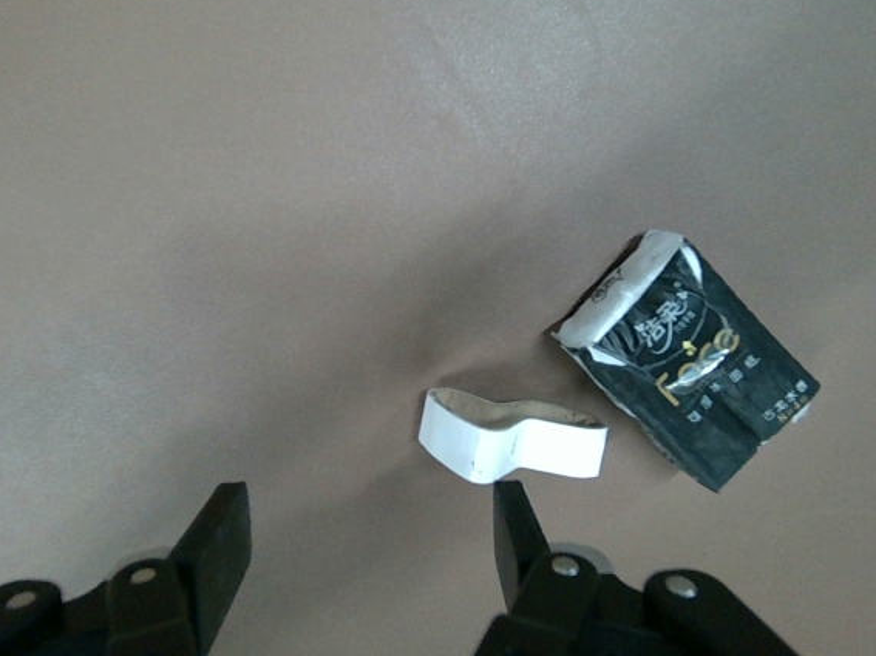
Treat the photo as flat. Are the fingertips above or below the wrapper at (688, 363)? Below.
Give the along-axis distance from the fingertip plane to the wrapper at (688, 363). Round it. 1 in.
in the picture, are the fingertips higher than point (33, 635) Yes.
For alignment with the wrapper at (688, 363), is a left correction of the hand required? No.
